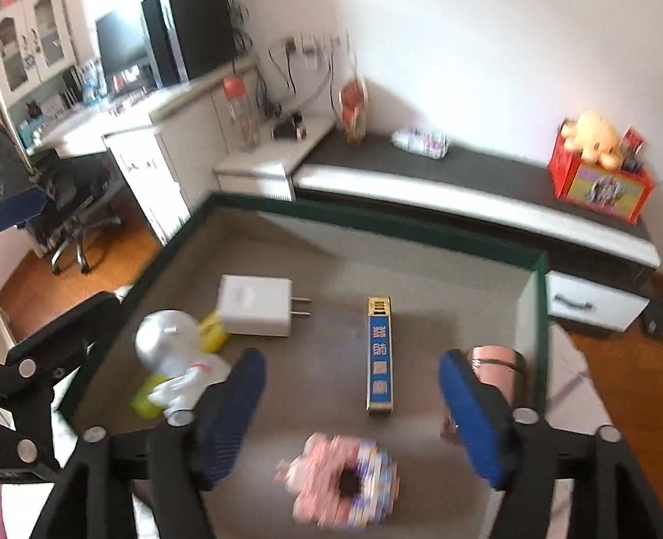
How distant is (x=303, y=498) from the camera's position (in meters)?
0.14

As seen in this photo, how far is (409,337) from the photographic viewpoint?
22.0 centimetres

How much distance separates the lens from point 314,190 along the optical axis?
933mm

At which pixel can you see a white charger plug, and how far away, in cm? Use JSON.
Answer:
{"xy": [255, 305], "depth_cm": 21.8}

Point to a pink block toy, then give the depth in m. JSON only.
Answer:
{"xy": [344, 482], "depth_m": 0.144}

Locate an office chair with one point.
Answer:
(76, 209)

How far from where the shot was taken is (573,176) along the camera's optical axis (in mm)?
703

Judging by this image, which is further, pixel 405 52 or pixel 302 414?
pixel 405 52

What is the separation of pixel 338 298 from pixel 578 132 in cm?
91.3

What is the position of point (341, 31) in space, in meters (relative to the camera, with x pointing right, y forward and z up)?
(0.019, 0.858, 0.794)

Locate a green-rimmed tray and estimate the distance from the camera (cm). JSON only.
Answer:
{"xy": [539, 282], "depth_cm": 18.4}

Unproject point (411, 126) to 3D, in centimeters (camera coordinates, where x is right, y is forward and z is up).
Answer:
(28.0, 103.9, 51.1)

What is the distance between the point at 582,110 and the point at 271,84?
3.685ft

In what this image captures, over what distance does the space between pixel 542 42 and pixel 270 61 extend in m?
0.95

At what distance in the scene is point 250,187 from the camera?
3.320 feet

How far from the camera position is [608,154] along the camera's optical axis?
1.980 ft

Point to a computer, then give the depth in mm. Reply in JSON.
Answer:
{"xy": [185, 37], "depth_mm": 725}

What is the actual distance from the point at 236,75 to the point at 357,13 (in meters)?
0.47

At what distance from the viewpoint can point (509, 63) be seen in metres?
0.72

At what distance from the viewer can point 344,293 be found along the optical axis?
251 mm

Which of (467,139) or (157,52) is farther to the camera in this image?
(467,139)

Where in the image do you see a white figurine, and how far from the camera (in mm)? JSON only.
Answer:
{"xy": [170, 355], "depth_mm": 170}
